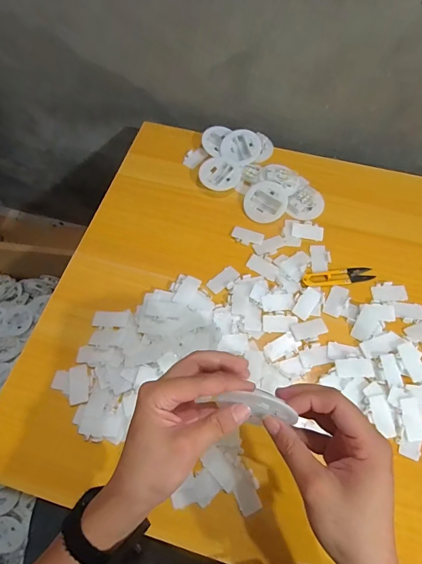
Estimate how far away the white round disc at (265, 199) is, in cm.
55.7
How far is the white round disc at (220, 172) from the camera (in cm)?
58.0
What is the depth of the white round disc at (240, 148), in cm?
58.9
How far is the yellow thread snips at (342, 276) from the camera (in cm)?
50.6
